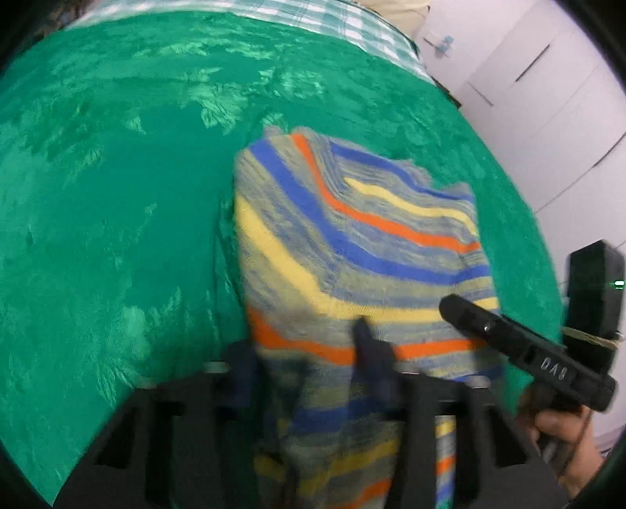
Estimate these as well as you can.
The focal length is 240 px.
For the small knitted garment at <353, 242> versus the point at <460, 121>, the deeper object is the point at <460, 121>.
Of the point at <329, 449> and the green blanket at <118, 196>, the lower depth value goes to the point at <329, 449>.
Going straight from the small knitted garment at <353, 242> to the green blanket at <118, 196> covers 129 millimetres.
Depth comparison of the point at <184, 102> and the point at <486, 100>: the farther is the point at <486, 100>.
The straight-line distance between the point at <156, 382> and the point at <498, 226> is 389 millimetres.
